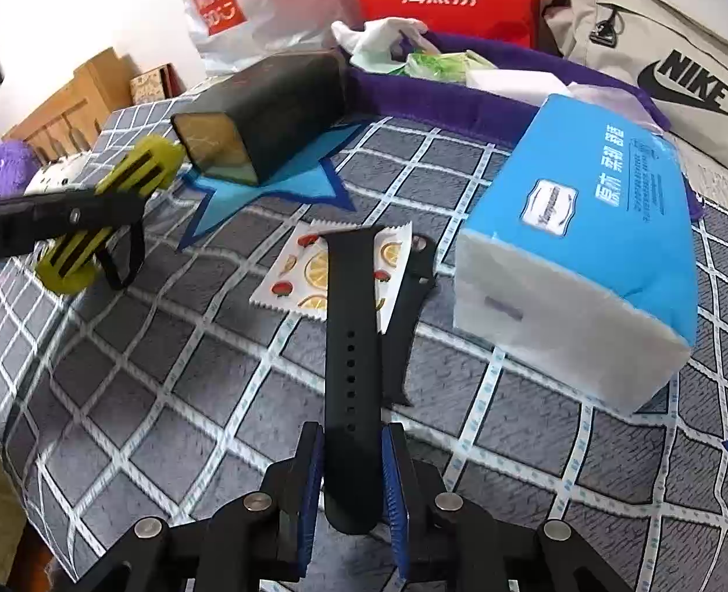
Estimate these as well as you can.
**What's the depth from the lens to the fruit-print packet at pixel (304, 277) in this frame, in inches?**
~6.7 inches

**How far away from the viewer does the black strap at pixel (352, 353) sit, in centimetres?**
~13.6 centimetres

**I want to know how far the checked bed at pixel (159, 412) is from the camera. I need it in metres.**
~0.139 metres

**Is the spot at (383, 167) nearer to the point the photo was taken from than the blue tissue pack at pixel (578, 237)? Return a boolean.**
False

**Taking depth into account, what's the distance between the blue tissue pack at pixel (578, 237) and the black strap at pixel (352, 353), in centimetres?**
~9.1 centimetres

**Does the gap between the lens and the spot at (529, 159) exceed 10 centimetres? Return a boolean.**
True

